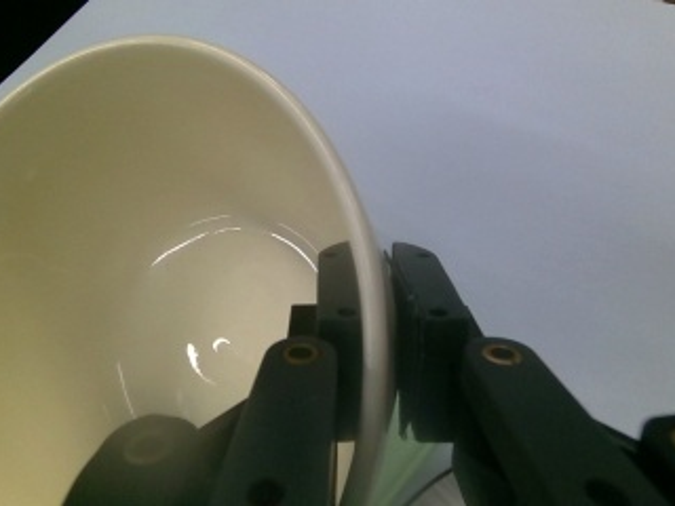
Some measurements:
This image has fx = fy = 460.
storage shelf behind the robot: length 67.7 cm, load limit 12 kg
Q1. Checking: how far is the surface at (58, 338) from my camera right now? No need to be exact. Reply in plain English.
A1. I'd estimate 14 cm.

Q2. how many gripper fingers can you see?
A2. Two

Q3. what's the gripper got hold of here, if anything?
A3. It has its fingers on either side of the rim of a cream-colored bowl or cup.

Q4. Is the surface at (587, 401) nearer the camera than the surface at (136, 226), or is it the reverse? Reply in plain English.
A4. The surface at (136, 226) is closer to the camera.

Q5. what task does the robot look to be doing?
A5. Picking up or placing a bowl or cup

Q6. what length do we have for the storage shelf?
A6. The storage shelf is 67.7 cm long.

